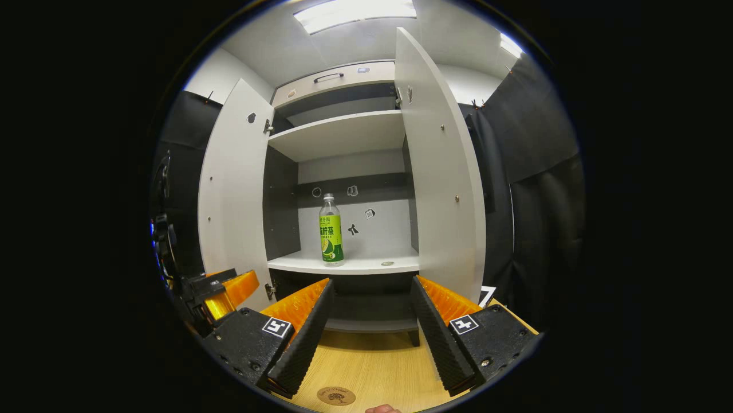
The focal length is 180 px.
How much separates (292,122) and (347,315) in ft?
2.740

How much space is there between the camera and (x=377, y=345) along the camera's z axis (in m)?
0.411

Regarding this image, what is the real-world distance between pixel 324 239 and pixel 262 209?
24.0cm

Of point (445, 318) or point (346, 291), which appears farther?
point (346, 291)

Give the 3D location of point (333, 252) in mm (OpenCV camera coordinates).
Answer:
(-91, 97, 460)

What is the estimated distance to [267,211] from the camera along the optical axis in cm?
50.4

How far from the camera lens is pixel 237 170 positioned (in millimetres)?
338

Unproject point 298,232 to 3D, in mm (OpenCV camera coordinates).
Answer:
(-304, 61, 724)

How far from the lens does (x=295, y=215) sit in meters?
0.698

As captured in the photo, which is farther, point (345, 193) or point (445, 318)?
point (345, 193)

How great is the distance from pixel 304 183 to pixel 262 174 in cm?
27.5

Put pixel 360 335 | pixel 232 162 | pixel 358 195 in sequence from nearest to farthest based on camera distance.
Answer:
pixel 232 162, pixel 360 335, pixel 358 195

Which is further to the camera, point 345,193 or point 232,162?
point 345,193

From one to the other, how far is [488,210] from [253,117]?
1.128m

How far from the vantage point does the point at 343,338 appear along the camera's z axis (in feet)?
1.505

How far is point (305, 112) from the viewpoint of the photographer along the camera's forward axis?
0.491 meters

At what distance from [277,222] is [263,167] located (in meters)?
0.230

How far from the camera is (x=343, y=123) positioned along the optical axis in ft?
1.348

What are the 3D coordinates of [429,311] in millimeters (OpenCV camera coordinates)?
(41, 69, 94)

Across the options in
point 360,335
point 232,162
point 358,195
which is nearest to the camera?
point 232,162

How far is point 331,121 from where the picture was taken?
0.397 m

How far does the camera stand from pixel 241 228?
1.228ft

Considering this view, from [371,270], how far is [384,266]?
37mm
